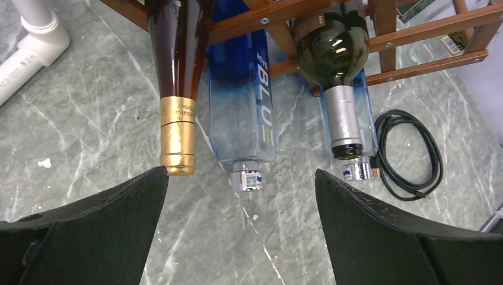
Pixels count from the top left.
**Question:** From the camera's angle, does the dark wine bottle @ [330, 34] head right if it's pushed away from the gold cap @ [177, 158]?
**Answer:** yes

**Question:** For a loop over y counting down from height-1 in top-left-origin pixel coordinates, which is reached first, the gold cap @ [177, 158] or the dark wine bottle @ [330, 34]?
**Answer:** the gold cap

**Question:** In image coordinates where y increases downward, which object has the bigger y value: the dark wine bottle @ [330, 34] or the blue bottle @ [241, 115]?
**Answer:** the blue bottle

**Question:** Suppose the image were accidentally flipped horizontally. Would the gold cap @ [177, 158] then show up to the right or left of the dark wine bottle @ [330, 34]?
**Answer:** right

